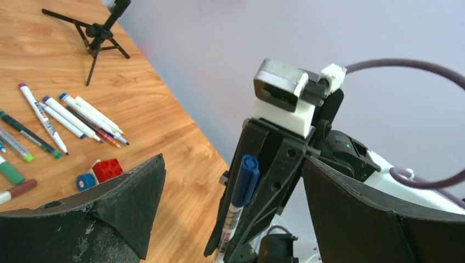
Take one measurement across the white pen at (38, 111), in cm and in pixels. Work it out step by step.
Actual span ~ 13.2 cm
Edge pixels: (21, 83), (66, 154)
Apparent span = sqrt((66 - 21)**2 + (154 - 83)**2) = 84 px
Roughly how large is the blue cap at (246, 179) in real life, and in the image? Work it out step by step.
Actual span ~ 3.7 cm
Edge pixels: (239, 206), (253, 156)
Apparent span = sqrt((253 - 239)**2 + (206 - 156)**2) = 52 px
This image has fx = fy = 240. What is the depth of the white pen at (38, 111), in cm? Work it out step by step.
Distance from the camera = focal length * actual span / apparent span = 240 * 13.2 / 84 = 37.7 cm
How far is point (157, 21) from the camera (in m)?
0.704
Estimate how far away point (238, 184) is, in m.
0.158
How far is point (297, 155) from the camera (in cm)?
20.9
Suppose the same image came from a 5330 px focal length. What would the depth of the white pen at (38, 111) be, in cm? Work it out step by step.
Distance from the camera = focal length * actual span / apparent span = 5330 * 13.2 / 84 = 837.6 cm
